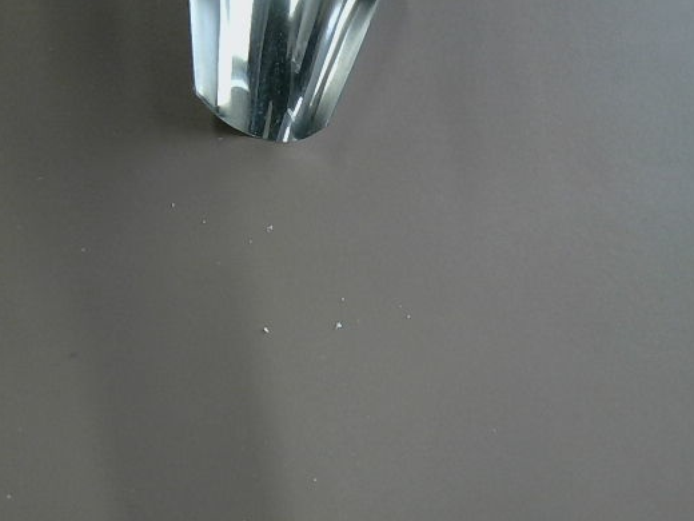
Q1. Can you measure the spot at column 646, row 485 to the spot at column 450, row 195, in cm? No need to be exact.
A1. Best guess: 19 centimeters.

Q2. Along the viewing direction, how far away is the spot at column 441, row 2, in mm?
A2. I'd estimate 317 millimeters.

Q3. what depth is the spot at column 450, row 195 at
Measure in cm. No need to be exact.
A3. I'd say 33 centimeters.

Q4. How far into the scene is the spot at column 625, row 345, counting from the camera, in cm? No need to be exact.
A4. The camera is 33 centimeters from the spot at column 625, row 345.

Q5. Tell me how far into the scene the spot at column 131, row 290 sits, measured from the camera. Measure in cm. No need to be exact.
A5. The depth is 34 centimeters.

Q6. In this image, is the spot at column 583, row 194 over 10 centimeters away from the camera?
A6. yes

